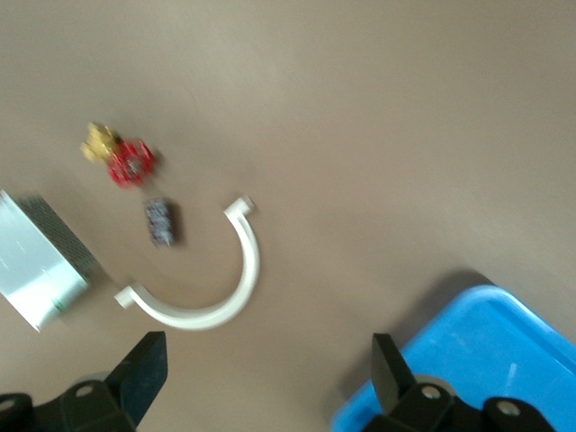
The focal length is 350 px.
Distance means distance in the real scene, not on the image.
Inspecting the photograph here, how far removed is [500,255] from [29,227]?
52.0 centimetres

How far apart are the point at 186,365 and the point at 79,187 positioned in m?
0.256

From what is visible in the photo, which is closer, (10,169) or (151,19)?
(151,19)

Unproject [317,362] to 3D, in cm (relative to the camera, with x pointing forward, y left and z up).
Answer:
(42.3, -3.2, -17.3)

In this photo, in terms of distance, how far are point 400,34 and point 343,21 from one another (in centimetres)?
5.9

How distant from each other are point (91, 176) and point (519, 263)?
0.493m

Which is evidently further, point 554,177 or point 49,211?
point 49,211

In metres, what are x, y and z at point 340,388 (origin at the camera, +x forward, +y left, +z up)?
(0.426, -0.061, -0.207)

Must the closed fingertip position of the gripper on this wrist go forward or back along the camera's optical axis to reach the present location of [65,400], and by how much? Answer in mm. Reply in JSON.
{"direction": "back", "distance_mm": 64}

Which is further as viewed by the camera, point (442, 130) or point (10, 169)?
point (10, 169)

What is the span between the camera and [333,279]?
40.0 centimetres

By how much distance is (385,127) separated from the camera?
1.187ft

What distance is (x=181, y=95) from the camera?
377 mm

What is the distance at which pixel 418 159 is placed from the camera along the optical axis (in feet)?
1.196

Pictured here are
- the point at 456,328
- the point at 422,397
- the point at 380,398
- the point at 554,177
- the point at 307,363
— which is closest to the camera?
the point at 422,397

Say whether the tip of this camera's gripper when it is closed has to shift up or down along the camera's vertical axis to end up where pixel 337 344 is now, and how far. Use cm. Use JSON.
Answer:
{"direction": "down", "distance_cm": 8.6}

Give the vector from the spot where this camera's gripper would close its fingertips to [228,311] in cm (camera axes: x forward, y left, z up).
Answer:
(23.2, 6.1, -4.2)

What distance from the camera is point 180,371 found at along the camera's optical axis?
44.6 centimetres

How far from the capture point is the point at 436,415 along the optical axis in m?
0.094

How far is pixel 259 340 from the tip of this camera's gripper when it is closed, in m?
0.276

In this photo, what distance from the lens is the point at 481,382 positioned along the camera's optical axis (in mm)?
401

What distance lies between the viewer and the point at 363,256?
39.1 centimetres

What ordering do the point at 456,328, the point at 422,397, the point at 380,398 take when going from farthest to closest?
the point at 456,328 > the point at 380,398 > the point at 422,397

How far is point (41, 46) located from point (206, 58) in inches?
7.40

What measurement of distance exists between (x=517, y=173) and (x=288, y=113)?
0.245 metres

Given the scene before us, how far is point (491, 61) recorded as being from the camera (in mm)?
339

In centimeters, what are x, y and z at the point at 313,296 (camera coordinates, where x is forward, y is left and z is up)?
(40.7, -2.6, -8.9)
